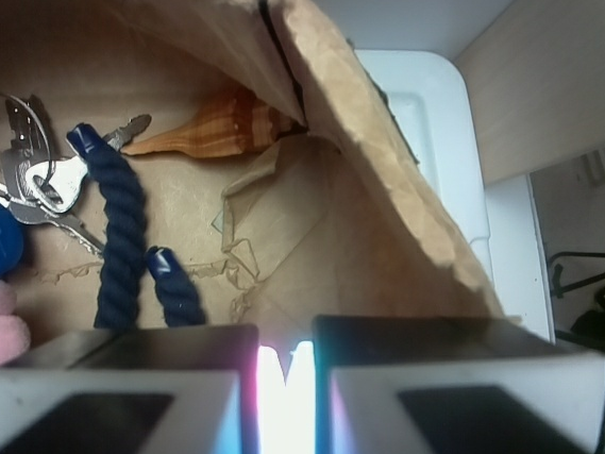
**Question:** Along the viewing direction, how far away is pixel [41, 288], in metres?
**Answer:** 0.149 metres

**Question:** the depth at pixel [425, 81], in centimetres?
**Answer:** 19.1 centimetres

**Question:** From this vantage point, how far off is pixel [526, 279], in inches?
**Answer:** 8.0 inches

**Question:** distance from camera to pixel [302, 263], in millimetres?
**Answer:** 170 millimetres

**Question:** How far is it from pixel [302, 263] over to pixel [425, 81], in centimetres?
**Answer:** 11.9 centimetres

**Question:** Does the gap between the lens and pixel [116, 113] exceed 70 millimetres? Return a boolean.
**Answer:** true

